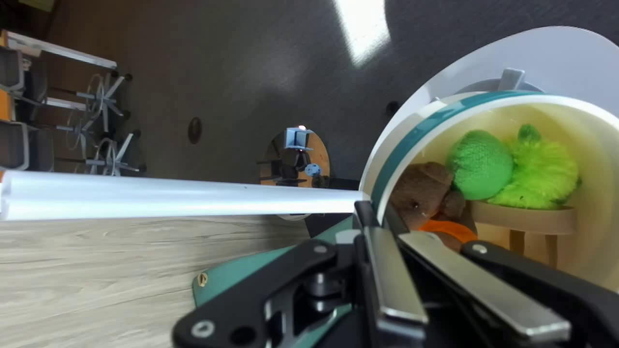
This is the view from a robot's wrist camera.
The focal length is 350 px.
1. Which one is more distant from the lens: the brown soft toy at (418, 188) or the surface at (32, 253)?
the surface at (32, 253)
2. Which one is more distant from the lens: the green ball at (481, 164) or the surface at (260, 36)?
the surface at (260, 36)
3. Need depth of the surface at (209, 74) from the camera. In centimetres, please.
about 289.4 cm
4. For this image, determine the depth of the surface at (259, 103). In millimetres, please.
about 2464 mm
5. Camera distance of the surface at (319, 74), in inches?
about 83.4 in
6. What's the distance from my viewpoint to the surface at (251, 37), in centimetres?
about 257.2 cm
